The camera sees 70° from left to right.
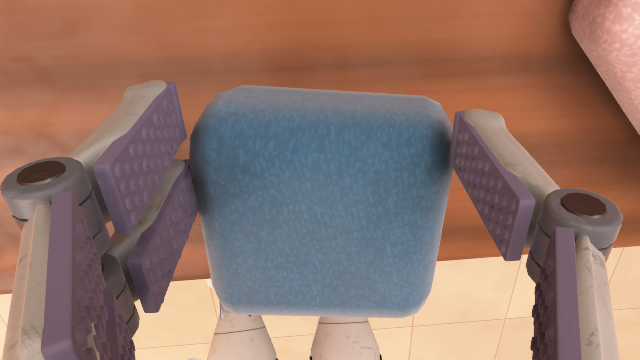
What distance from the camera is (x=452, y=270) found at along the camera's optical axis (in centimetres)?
132.7

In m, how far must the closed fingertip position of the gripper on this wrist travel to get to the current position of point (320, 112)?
0.018

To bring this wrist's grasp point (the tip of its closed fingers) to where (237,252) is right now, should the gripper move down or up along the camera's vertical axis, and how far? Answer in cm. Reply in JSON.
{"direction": "down", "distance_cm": 2.9}

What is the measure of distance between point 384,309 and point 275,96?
89mm

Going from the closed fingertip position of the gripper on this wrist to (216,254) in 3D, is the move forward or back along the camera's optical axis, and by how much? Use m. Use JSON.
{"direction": "forward", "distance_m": 0.022}

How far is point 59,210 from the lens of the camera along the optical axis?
0.260 feet

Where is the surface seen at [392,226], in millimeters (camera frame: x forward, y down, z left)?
(150, 15, -24)

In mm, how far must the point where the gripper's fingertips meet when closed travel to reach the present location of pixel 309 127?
13

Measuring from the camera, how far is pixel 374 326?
4.705 ft

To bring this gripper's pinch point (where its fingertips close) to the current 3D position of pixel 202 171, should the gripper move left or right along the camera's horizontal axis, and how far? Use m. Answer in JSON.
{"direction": "left", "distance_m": 0.036}

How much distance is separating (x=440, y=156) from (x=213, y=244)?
7.9cm

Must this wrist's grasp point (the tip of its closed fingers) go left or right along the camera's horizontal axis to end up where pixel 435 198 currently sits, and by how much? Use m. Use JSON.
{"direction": "right", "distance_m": 0.037}

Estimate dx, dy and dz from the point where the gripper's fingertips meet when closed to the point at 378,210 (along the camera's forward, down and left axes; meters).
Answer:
(0.013, 0.015, -0.018)

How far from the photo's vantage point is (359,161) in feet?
0.452

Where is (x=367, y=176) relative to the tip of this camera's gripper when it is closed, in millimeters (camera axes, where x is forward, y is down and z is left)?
(7, 4, -14)

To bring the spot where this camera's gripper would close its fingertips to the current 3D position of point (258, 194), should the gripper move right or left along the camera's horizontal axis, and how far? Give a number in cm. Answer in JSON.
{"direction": "left", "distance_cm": 1.9}

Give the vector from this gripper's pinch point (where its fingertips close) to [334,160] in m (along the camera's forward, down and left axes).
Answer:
(0.005, -0.001, -0.004)

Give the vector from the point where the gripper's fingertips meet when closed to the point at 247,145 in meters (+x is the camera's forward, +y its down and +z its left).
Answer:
(0.002, -0.005, 0.022)

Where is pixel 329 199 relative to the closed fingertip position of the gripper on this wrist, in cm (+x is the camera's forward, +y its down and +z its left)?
(1.0, 1.1, -0.3)

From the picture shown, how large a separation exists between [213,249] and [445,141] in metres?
0.084
